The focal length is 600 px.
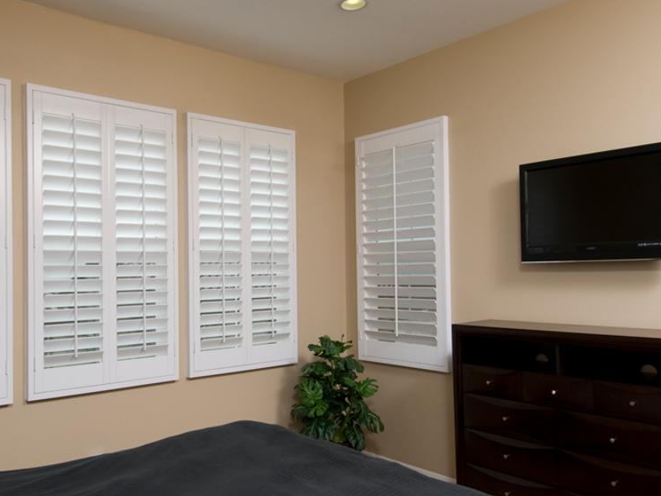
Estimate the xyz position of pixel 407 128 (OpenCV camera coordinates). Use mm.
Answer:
(490, -792, 4142)

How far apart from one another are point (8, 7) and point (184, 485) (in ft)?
8.52

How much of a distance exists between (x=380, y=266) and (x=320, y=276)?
448 millimetres

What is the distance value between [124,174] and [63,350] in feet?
3.40

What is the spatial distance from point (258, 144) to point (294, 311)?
3.86 feet

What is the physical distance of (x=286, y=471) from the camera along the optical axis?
189cm

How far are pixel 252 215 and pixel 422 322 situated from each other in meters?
1.31

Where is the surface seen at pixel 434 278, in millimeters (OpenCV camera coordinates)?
(644, 197, 3983)

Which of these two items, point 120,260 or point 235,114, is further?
point 235,114

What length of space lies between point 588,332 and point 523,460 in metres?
0.75

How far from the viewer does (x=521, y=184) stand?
140 inches

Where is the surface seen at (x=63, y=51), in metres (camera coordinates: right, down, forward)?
(-1.46, -1.08, 3.15)

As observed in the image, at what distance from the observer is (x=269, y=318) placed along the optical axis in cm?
407

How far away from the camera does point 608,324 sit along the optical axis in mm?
3315

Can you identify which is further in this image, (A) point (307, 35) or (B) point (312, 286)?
(B) point (312, 286)

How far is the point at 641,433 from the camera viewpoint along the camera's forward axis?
2.81 meters

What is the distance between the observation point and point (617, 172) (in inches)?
127

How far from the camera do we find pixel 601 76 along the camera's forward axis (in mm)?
3365

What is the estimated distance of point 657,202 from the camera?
3.09 m

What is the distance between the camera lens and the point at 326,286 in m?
4.48

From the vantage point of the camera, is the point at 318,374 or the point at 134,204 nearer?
the point at 134,204
